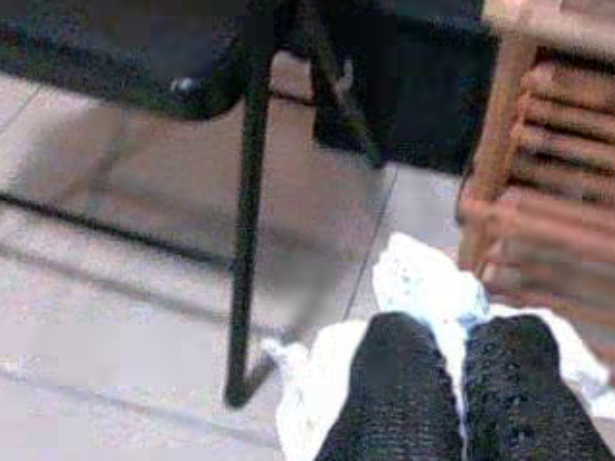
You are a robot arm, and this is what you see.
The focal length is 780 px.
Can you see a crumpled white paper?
yes
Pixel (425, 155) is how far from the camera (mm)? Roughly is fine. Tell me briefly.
Pixel (425, 155) sits 1043 mm from the camera.
